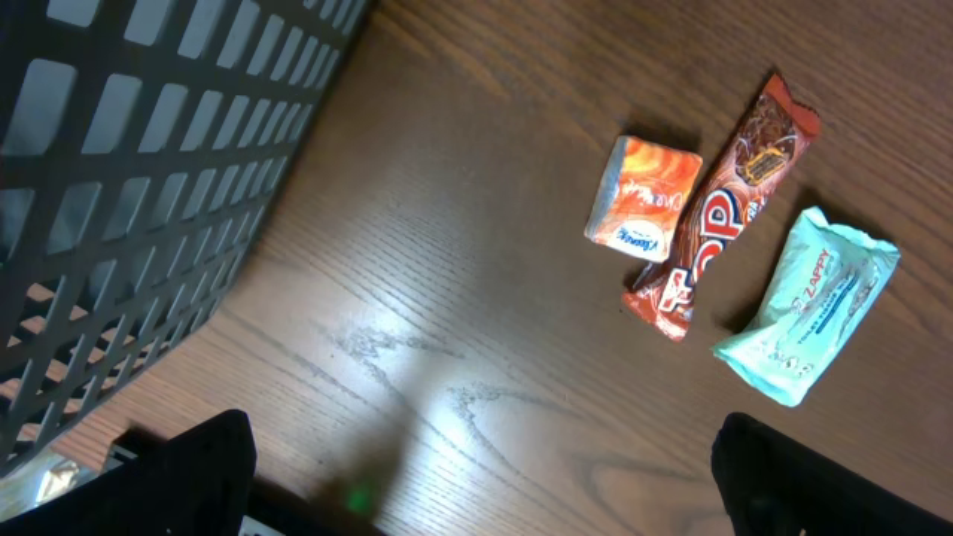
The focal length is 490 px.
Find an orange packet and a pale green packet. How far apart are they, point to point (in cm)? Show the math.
Orange packet: at (649, 173), depth ≈ 30.9 cm
Pale green packet: at (836, 265), depth ≈ 30.8 cm
Difference across the image ≈ 13.4 cm
Depth difference = 30.9 − 30.8 = 0.1 cm
Straight-line distance = √(difference across the image² + depth difference²) = √(13.4² + 0.1²) = 13.4 cm
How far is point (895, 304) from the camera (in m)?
0.346
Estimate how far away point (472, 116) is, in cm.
34.0
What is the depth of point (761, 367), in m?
0.331
